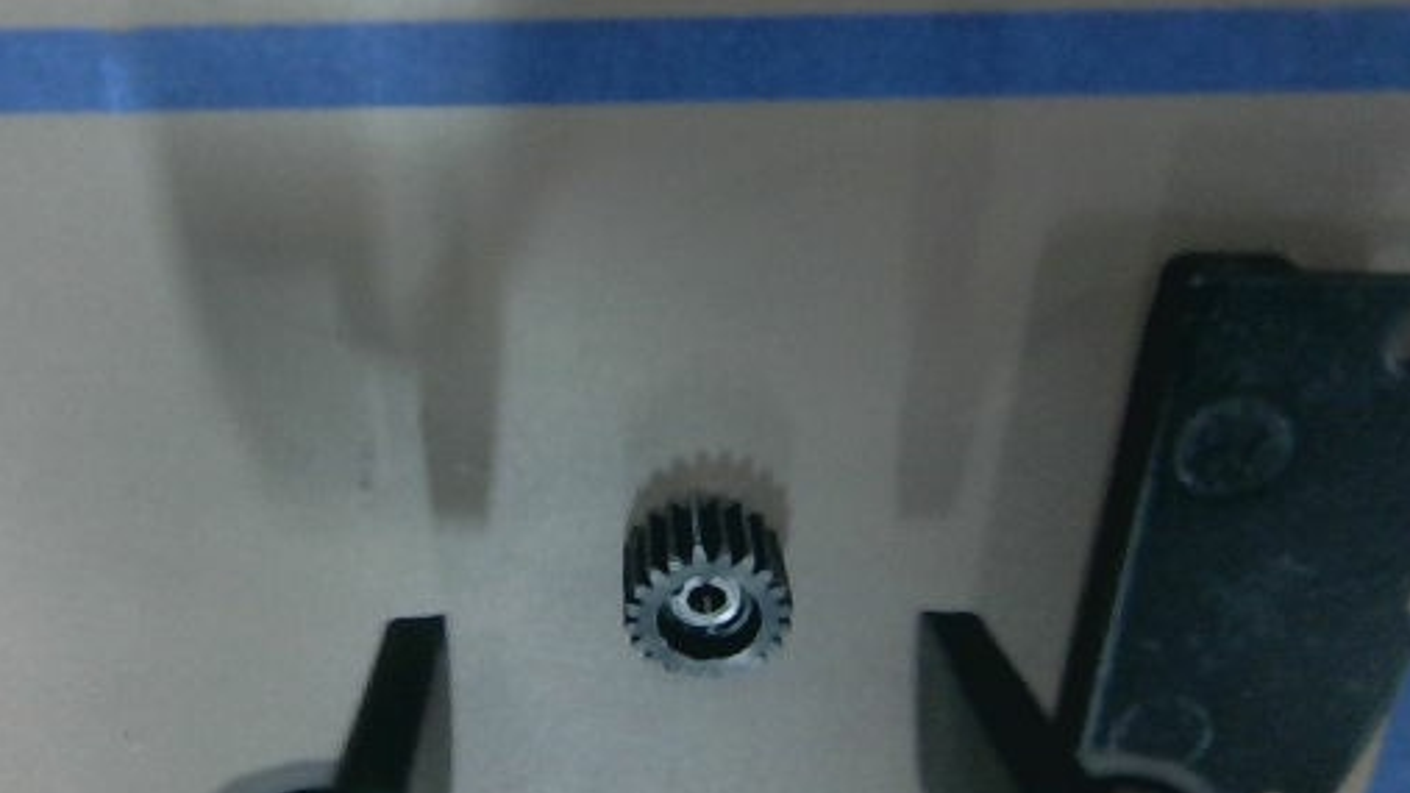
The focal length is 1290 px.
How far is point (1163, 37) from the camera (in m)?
0.143
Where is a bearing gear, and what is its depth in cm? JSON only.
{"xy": [705, 582], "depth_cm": 16.7}
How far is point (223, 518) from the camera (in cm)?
16.9
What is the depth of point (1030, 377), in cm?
16.1
